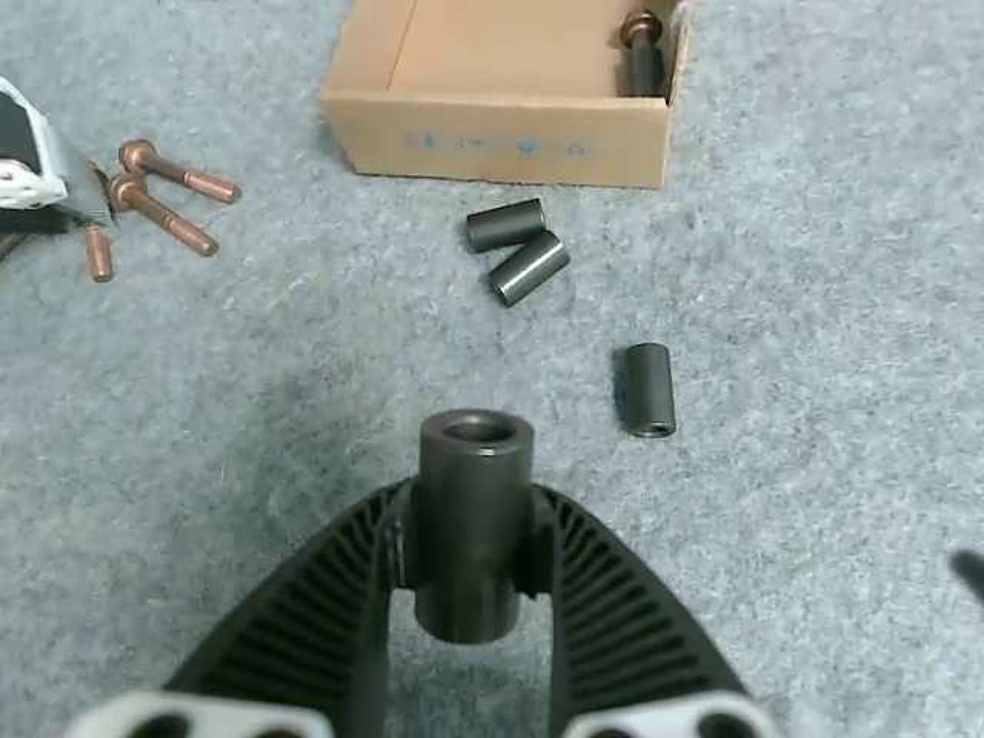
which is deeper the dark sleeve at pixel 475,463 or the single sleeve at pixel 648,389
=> The single sleeve
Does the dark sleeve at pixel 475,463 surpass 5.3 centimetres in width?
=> No
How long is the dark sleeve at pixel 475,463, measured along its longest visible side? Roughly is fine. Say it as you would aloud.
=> Four centimetres
